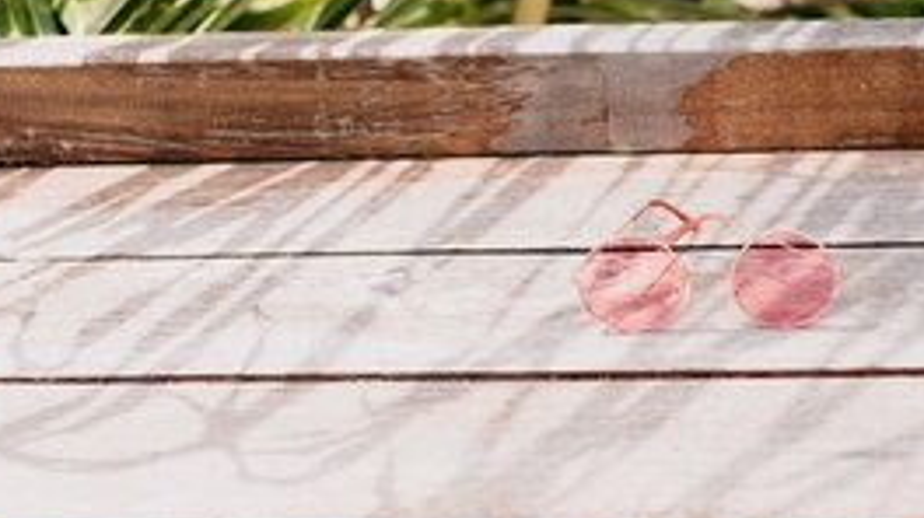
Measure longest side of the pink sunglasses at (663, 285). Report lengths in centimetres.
About 14 cm
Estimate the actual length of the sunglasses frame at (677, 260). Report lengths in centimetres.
About 15 cm
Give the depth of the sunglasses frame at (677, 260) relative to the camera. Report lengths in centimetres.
About 164 cm
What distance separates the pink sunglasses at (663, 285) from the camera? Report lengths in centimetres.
About 161 cm
